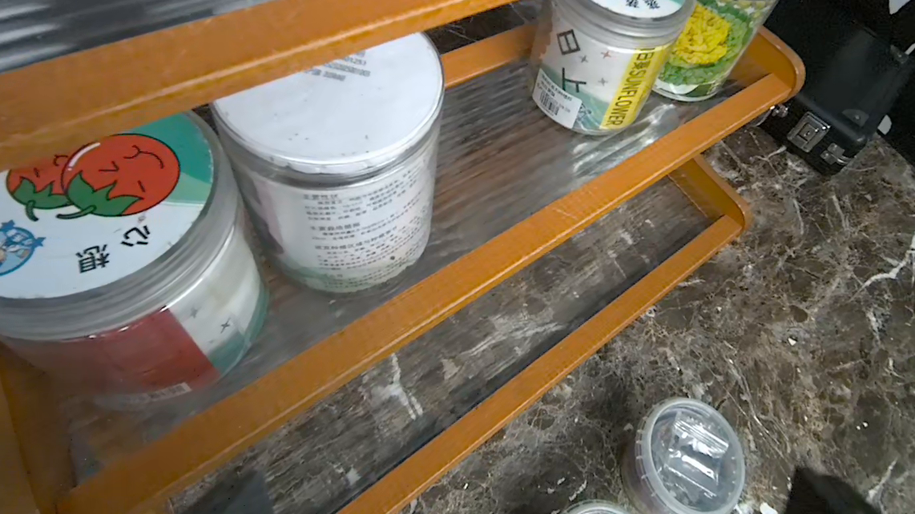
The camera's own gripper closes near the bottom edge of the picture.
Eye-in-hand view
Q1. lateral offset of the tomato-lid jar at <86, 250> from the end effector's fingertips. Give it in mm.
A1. The left/right gap between the gripper fingers and the tomato-lid jar at <86, 250> measures 131 mm left.

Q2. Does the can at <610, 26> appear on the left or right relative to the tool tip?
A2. To reach the can at <610, 26>, the hand has to go right.

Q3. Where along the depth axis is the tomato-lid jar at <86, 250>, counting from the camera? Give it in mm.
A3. Measured from the camera, the tomato-lid jar at <86, 250> is 159 mm away.

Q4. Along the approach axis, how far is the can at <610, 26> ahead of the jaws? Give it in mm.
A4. Along the gripper's pointing direction, the can at <610, 26> lies ahead of the fingertips by 230 mm.

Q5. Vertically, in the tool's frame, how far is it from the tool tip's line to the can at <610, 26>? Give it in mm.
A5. In the gripper's frame, the can at <610, 26> sits relative to its pointing line, up or down, at 34 mm up.

